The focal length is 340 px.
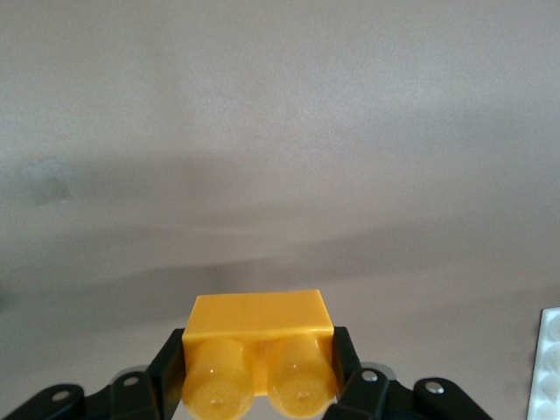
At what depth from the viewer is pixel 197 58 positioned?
0.723 ft

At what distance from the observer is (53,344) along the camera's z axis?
0.248 metres

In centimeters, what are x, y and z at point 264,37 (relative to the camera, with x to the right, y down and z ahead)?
(-1.2, -11.7, 22.3)

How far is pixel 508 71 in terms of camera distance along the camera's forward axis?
0.826 feet

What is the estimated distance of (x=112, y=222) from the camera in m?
0.235

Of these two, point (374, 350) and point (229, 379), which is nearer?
point (229, 379)

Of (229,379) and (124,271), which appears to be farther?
(124,271)

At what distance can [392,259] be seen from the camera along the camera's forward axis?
0.272m

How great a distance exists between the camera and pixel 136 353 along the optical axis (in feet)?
0.846

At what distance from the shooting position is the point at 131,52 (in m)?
0.214

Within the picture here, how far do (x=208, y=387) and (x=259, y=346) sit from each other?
25 mm

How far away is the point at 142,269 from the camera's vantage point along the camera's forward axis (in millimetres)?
245

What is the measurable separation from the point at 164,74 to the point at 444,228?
238 millimetres

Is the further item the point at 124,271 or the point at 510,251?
the point at 510,251

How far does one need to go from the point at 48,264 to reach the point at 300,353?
20.3 centimetres

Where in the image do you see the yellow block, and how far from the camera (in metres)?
(259, 346), 0.135 metres

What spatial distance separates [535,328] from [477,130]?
193 millimetres

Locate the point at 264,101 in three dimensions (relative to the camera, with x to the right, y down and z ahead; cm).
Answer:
(-1.2, -7.7, 23.2)
